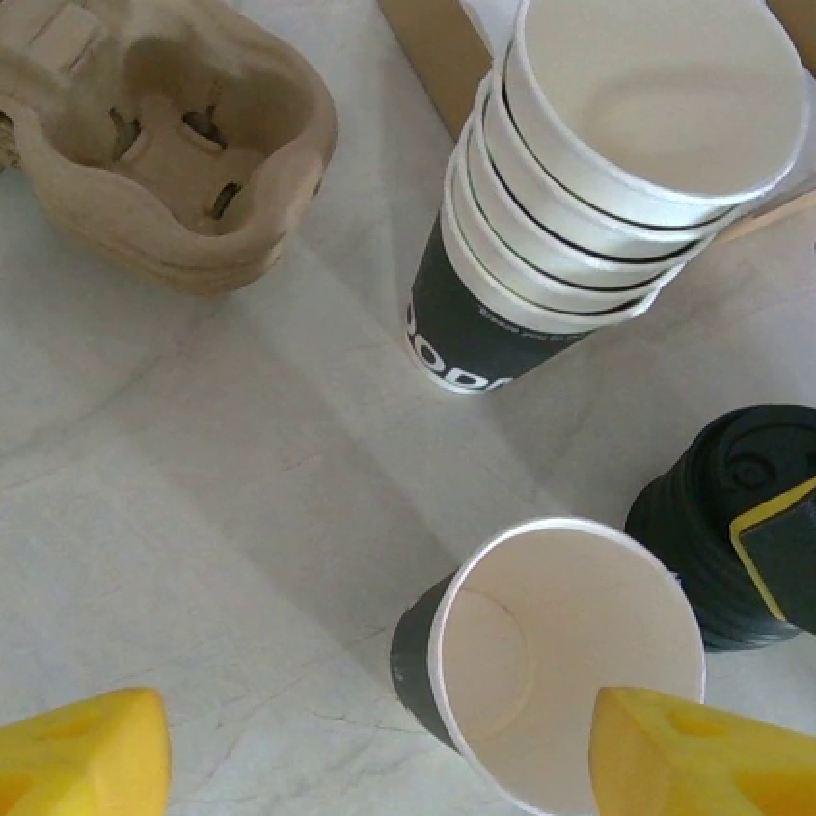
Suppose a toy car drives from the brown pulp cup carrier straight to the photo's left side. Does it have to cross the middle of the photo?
no
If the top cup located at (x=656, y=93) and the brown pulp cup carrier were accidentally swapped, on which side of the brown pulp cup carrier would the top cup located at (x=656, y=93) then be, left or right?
left
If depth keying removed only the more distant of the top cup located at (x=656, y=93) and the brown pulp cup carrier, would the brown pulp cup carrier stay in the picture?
no
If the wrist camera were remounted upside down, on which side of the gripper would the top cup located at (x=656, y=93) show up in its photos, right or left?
left
